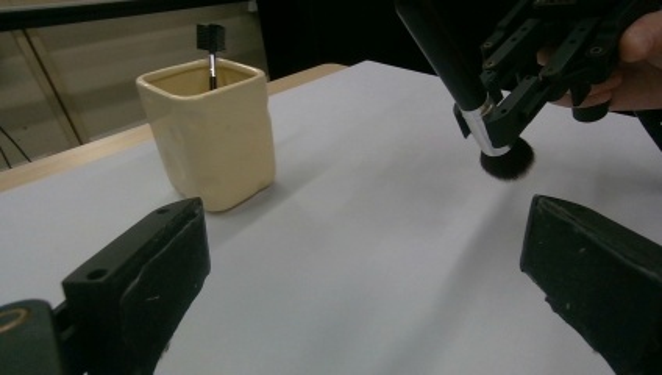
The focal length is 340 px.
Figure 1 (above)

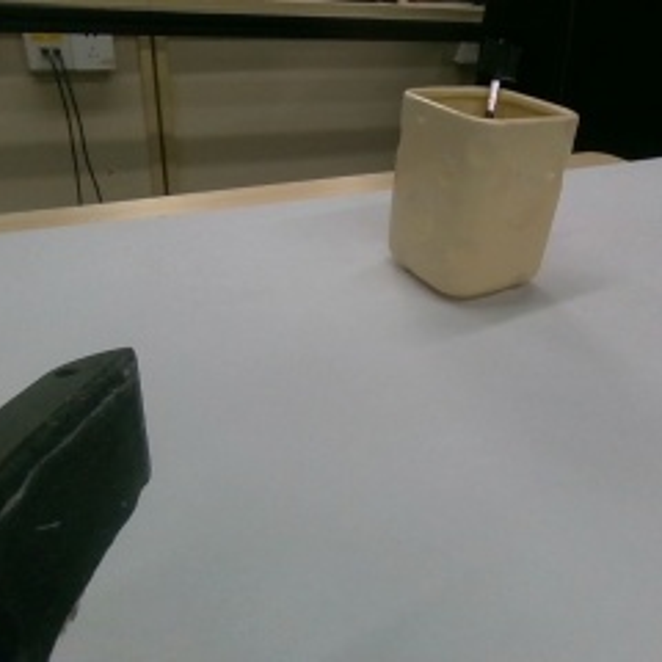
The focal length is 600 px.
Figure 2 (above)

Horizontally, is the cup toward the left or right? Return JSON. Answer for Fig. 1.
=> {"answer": "left"}
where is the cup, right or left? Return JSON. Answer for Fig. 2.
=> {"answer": "right"}
